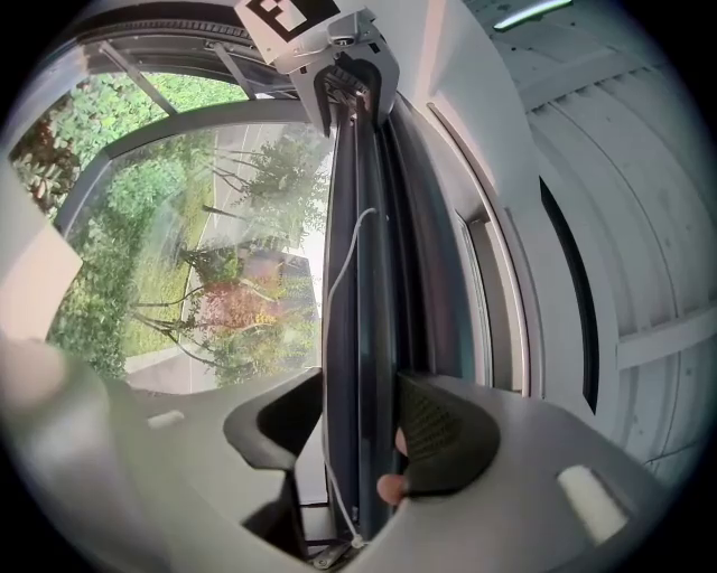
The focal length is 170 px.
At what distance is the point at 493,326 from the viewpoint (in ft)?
1.795

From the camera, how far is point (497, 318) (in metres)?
0.542

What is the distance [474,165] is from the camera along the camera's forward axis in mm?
185

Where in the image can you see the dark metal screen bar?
(360, 280)

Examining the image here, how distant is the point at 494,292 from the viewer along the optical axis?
568 mm
